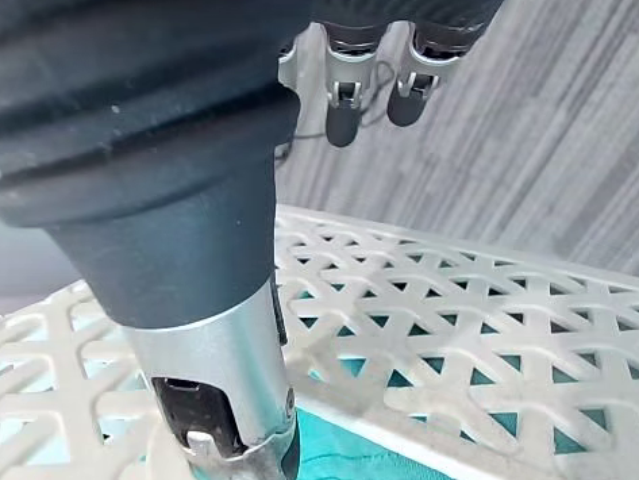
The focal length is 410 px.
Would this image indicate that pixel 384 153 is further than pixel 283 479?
Yes

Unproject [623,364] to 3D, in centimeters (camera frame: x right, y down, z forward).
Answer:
(9.4, 3.9, 13.8)

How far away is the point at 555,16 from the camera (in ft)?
2.477

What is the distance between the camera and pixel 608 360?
0.139 meters

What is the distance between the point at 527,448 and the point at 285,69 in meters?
0.145

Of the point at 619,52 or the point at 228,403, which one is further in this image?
the point at 619,52

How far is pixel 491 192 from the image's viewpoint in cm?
86.0

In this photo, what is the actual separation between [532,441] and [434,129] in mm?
928

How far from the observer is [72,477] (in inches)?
4.23

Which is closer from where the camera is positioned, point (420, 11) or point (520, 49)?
point (420, 11)

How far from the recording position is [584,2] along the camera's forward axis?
72.0 centimetres

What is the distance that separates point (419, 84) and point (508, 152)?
2.439ft

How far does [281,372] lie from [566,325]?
12.3 cm

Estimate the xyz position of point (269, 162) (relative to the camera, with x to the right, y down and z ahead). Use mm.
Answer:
(-8, -12, 63)

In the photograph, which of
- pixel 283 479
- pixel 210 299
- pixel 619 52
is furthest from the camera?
pixel 619 52

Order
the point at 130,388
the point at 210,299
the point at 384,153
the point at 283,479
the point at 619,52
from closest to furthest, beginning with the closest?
1. the point at 210,299
2. the point at 283,479
3. the point at 130,388
4. the point at 619,52
5. the point at 384,153

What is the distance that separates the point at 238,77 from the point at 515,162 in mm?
870

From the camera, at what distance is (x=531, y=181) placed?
80.0 cm

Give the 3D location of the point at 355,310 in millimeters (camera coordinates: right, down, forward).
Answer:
(13, 26, 157)

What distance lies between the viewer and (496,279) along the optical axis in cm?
18.1

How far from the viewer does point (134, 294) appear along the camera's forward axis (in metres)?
0.058

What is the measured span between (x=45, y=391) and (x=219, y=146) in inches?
4.93

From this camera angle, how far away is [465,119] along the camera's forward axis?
0.899m
